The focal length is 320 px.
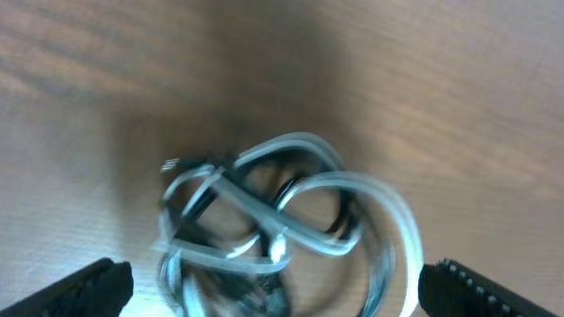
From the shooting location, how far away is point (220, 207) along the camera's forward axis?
172 mm

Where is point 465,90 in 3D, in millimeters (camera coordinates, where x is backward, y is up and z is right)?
(-232, 48, 131)

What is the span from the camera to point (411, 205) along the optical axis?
0.211 meters

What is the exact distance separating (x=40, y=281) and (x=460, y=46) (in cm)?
29.0

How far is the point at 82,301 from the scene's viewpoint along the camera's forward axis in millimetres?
71

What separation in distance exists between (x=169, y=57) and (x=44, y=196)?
0.297 feet

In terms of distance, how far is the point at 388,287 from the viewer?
0.202m

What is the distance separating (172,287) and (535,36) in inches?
12.66

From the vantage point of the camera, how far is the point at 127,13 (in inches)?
6.48

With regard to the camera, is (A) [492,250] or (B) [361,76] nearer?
(B) [361,76]

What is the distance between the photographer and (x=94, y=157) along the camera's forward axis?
0.155 meters

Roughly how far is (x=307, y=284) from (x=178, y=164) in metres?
0.099

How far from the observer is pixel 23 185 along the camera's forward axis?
14.5 cm

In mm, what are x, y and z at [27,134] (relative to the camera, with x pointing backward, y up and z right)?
(-147, 11, -118)

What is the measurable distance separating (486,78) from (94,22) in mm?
257

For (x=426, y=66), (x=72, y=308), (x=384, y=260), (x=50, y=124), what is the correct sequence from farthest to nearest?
(x=426, y=66), (x=384, y=260), (x=50, y=124), (x=72, y=308)

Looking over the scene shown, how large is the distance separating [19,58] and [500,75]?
0.998 ft

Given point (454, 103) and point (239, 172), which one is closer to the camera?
point (239, 172)

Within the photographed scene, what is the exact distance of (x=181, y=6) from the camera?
17.3 cm

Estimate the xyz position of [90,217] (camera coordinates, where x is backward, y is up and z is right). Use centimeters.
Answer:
(-15.3, -2.8, -9.2)

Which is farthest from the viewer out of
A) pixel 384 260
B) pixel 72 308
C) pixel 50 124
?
pixel 384 260

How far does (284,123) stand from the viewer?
0.187 meters

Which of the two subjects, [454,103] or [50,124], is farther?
[454,103]
